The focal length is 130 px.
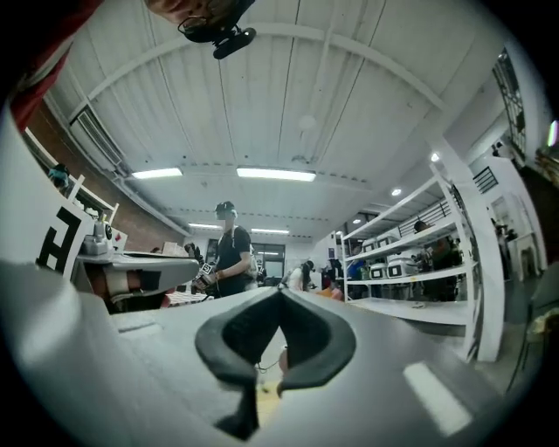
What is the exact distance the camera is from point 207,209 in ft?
11.970

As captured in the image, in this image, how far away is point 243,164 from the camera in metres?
2.173

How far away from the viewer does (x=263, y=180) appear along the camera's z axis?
100.02 inches

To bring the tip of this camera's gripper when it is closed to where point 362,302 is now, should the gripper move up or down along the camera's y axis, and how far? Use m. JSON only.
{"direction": "down", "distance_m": 1.303}

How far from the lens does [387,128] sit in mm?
1319

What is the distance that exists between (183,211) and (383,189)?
5523 mm

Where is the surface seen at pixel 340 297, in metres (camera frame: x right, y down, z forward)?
(1.106, 1.403, 2.158)

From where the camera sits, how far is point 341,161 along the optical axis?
79.63 inches

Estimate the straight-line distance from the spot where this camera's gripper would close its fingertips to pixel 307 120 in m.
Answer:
1.617

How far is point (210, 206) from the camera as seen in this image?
3510mm

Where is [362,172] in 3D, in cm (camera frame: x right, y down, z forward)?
(153.4, -95.9, 218.3)

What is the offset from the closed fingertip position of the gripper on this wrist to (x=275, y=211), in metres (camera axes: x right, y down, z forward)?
(-0.157, -0.368, 3.612)

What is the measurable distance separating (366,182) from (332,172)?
2.846ft

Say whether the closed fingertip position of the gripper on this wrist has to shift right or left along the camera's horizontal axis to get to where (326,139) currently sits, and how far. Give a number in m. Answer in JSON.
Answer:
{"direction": "right", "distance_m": 0.658}

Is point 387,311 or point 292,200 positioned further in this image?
point 292,200

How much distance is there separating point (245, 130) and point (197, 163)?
3.864 feet

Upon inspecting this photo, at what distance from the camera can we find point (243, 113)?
1.358m

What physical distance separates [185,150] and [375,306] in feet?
12.690

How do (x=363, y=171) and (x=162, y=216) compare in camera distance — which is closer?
(x=363, y=171)

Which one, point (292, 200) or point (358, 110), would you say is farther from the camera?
point (292, 200)

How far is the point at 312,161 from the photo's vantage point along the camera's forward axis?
206.7 cm

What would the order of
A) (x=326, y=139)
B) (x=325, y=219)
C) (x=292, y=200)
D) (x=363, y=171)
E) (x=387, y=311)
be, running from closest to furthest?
(x=387, y=311) → (x=326, y=139) → (x=363, y=171) → (x=292, y=200) → (x=325, y=219)

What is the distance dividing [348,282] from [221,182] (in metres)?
3.181

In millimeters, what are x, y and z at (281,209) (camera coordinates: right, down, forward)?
(10, -374, 3567)

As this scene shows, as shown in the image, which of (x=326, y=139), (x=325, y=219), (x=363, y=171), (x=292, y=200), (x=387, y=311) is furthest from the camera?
(x=325, y=219)

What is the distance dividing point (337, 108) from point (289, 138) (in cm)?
75.8

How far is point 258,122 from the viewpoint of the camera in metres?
1.483
